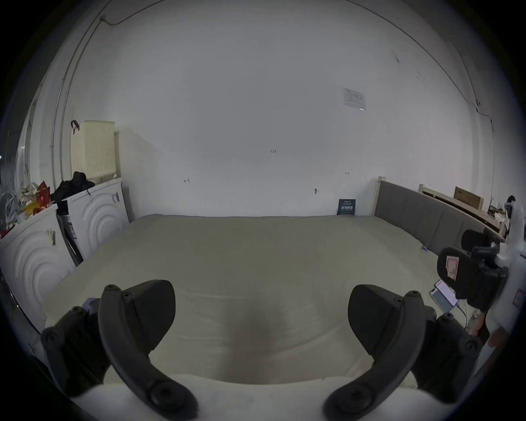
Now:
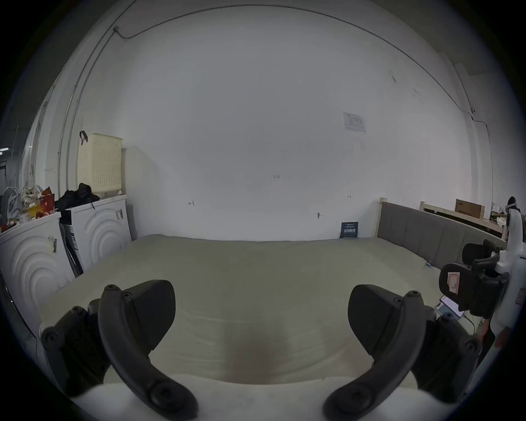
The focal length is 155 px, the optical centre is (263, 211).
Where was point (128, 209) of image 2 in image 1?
[124, 192]
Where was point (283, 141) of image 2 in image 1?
[280, 116]
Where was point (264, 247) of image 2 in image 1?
[261, 222]
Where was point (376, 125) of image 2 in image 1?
[377, 103]
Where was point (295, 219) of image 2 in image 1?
[292, 195]
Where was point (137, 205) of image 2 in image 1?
[133, 187]
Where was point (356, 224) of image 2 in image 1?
[353, 201]
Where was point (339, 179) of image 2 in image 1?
[337, 155]
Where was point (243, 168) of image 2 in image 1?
[238, 144]
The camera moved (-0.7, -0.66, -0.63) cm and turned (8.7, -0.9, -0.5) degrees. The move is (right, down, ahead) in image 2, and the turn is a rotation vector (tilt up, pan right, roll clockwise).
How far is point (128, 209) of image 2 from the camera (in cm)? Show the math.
Same point in image 1: (124, 192)
Lens distortion: too large to triangulate
Estimated depth ≈ 108.3 cm
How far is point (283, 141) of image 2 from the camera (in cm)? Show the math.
Same point in image 1: (280, 116)
Lens distortion: too large to triangulate
Estimated depth ≈ 105.2 cm
